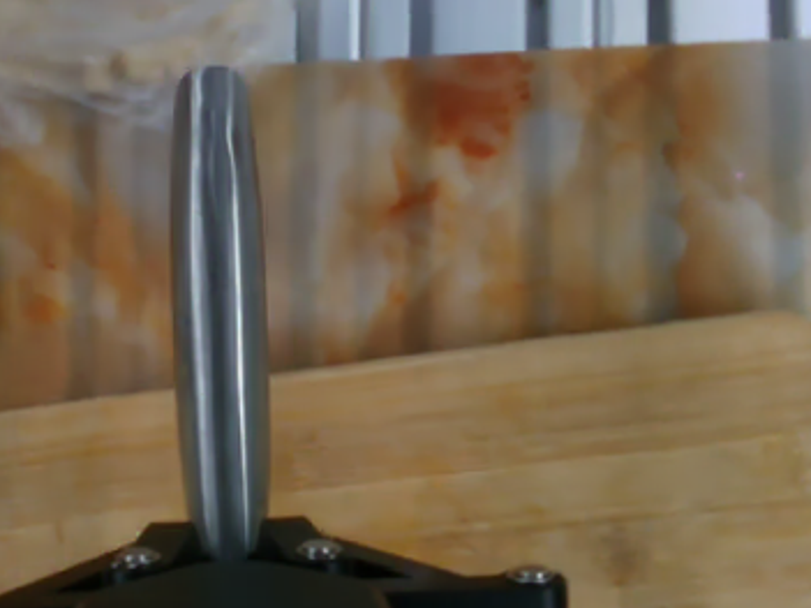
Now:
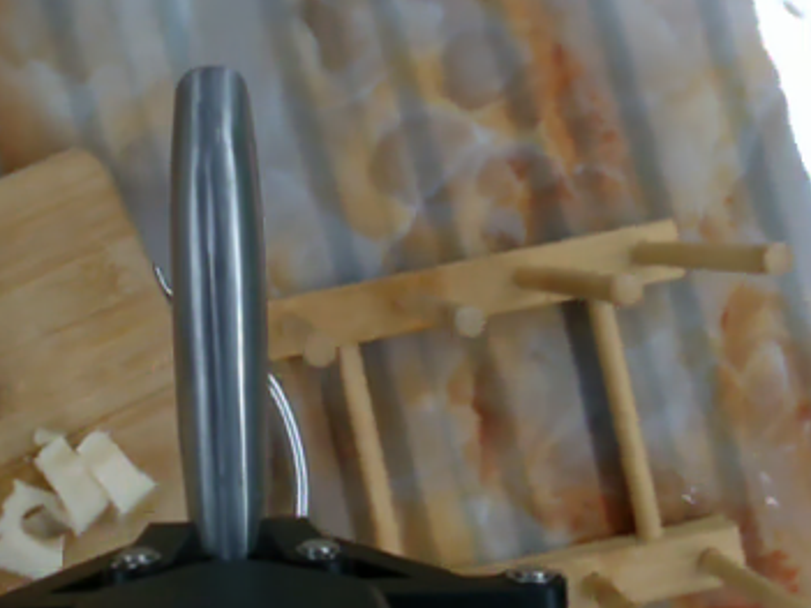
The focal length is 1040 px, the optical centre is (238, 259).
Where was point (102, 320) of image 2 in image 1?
[774, 512]
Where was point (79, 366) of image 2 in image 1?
[732, 555]
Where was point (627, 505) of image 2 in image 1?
out of view
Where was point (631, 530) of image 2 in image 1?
out of view
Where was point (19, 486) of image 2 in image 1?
out of view
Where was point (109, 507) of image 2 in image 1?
out of view
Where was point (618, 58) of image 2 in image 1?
out of view
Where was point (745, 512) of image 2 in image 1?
out of view
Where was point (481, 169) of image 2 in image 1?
out of view
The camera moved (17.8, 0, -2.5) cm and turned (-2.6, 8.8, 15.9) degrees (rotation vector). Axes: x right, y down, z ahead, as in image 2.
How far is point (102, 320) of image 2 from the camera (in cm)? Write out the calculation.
Match in image 1: (774, 512)
Lens distortion: small
With the camera's turn undone = (774, 512) rotated by (2.6, -8.8, -15.9) degrees = (622, 325)
Disparity in x = 622 - 102 = 520 px
Pixels from centre = 622 - 238 = 384 px
Depth = (focal length × move right - pixels from centre × move ahead) / disparity = (1040 × 17.8 - 384 × (-2.5)) / 520 = (18512 - (-960)) / 520 = 19472 / 520 = 37.4 cm
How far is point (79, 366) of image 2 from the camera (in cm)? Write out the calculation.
Match in image 1: (732, 555)
Lens distortion: small
With the camera's turn undone = (732, 555) rotated by (2.6, -8.8, -15.9) degrees = (597, 374)
Disparity in x = 597 - 79 = 518 px
Pixels from centre = 597 - 238 = 359 px
Depth = (focal length × move right - pixels from centre × move ahead) / disparity = (1040 × 17.8 - 359 × (-2.5)) / 518 = (18512 - (-897.5)) / 518 = 19409.5 / 518 = 37.5 cm
